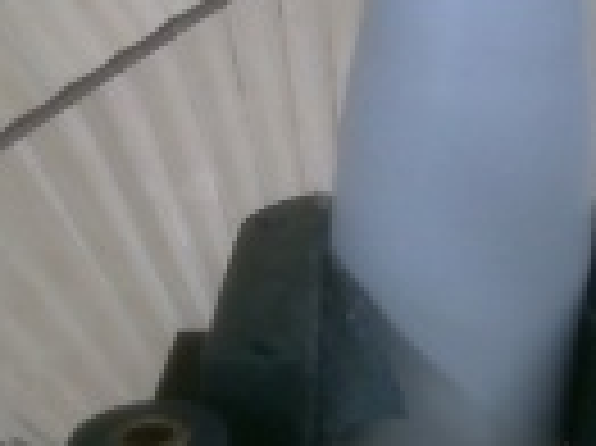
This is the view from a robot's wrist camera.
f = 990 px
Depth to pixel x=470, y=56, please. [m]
Approximately 0.077 metres.
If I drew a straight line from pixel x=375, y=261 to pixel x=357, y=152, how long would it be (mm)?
Somewhere around 10 millimetres.
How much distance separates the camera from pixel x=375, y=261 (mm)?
About 85 millimetres.
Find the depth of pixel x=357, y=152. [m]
Estimated at 0.085 metres.
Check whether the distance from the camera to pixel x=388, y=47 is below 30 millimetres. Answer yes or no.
no
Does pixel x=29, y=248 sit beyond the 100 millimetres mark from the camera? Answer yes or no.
yes
